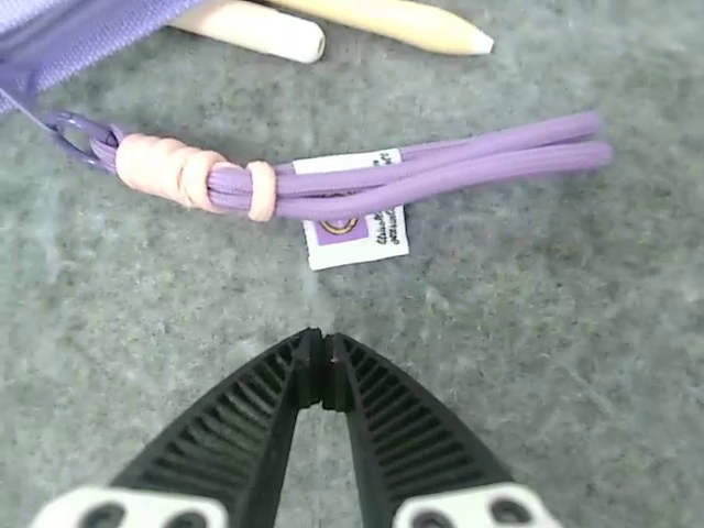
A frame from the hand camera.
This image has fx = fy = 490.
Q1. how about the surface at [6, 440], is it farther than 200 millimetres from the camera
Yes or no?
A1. No.

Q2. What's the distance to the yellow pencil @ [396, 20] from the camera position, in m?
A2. 0.139 metres.

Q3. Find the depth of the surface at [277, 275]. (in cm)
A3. 14.2 centimetres.

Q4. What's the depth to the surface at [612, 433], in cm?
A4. 12.9 centimetres.

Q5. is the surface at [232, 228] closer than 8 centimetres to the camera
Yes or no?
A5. No.

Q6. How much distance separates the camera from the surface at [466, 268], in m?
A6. 0.138 metres.

